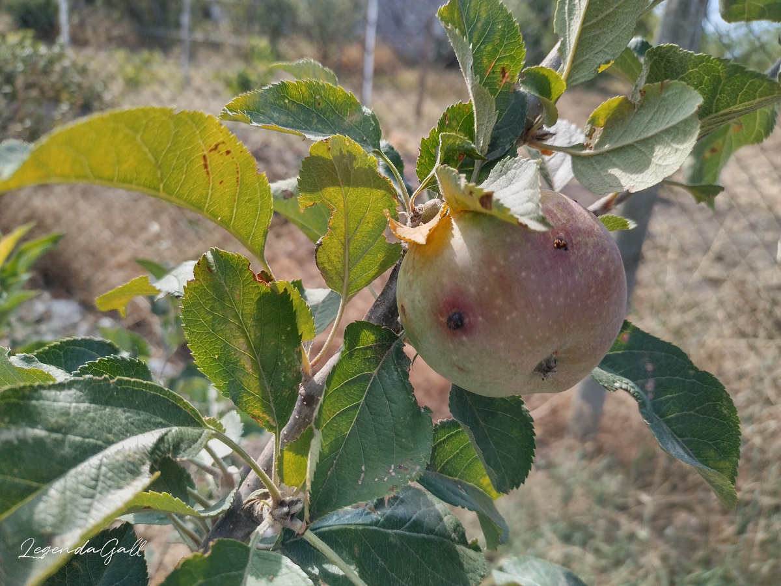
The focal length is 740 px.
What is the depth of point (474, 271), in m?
0.20
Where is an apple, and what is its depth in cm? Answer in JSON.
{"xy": [514, 298], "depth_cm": 20.4}
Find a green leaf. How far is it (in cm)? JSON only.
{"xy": [367, 423], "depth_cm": 22.2}
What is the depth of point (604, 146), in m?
0.23
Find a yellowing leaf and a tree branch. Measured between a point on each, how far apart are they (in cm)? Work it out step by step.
Yellowing leaf: pixel (125, 294), depth ≈ 29.0 cm
Tree branch: pixel (299, 422), depth ≈ 25.0 cm
Offset across the image ≈ 8.4 cm
Depth offset = 29.0 - 25.0 = 4.0 cm
Distance = √(offset across the image² + depth offset²) = √(8.4² + 4.0²) = 9.3 cm
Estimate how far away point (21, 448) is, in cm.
18.5
